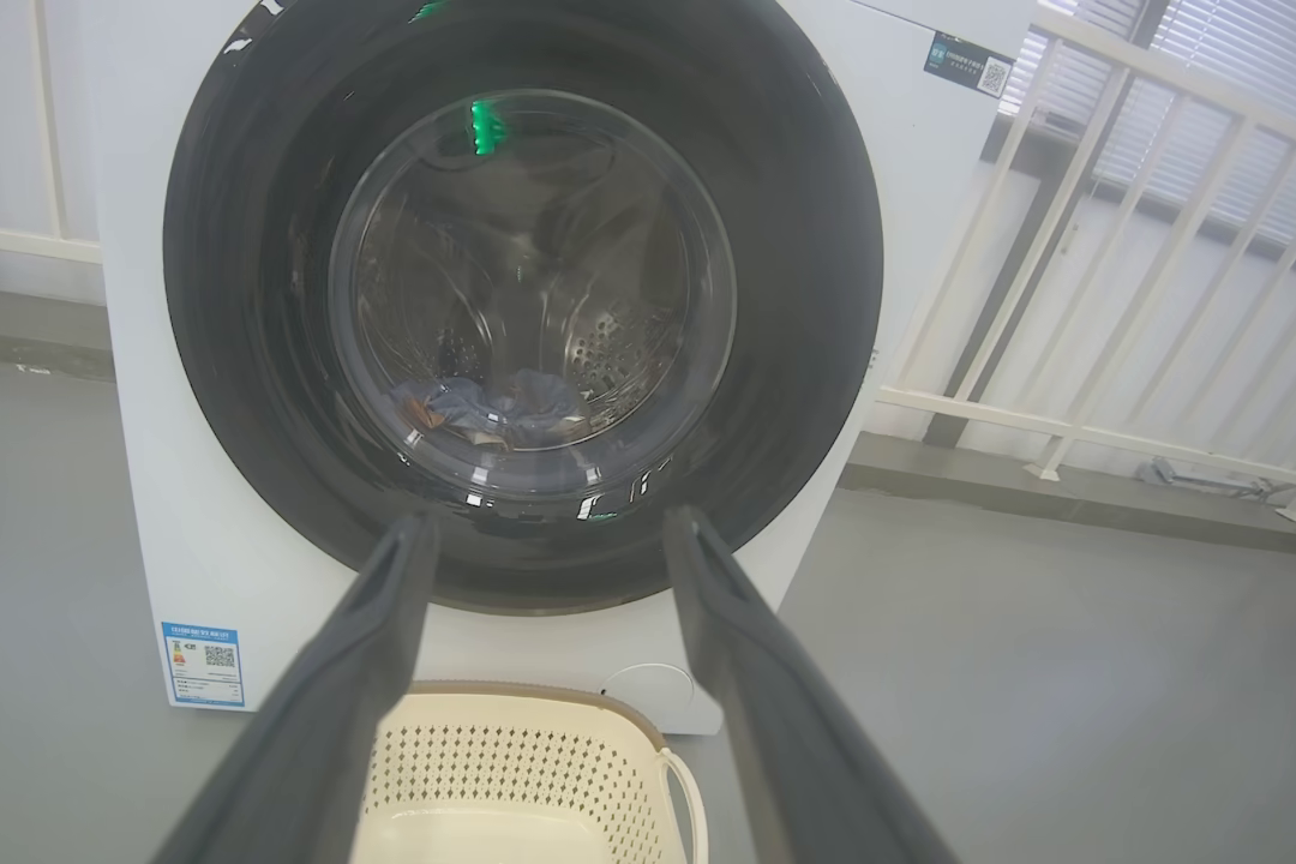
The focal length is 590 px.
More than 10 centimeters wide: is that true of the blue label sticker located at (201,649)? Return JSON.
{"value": false}
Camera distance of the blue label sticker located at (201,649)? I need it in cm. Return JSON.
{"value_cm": 53.6}
